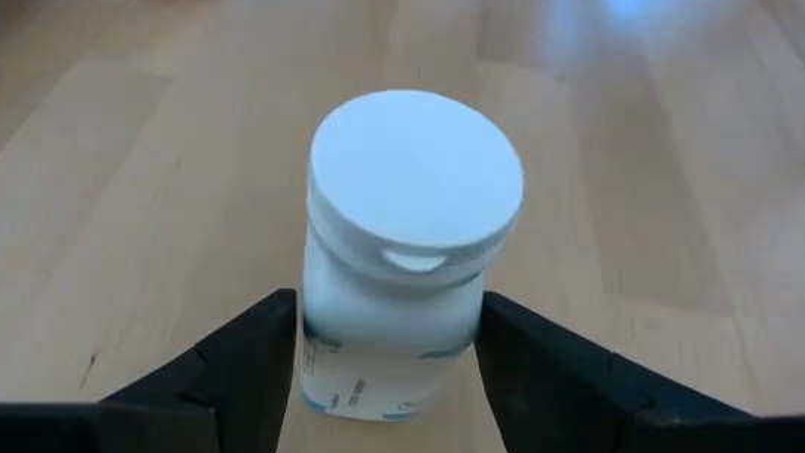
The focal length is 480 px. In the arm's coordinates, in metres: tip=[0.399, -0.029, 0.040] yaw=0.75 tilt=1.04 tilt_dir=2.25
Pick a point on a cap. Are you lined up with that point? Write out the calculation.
Cap: pixel (417, 166)
Going straight down, the gripper lands at: (388, 316)
Offset right in the image: about -0.001 m
Offset up in the image: about 0.008 m
Image right, in the arm's axes = (cos(yaw), sin(yaw)) = (cos(0.75), sin(0.75)) = (0.732, 0.682)
Image up, in the arm's axes = (-sin(yaw), cos(yaw)) = (-0.682, 0.732)
Move = offset right * image right + offset up * image up = -0.001 * (0.732, 0.682) + 0.008 * (-0.682, 0.732) = (-0.006, 0.005) m
Target = tip + move = (0.399, -0.029) + (-0.006, 0.005) = (0.393, -0.024) m
Length of the move = sqrt((-0.006)^2 + 0.005^2) = 0.008 m
Lined up (within 0.02 m)? 0.008 < 0.02, so yes
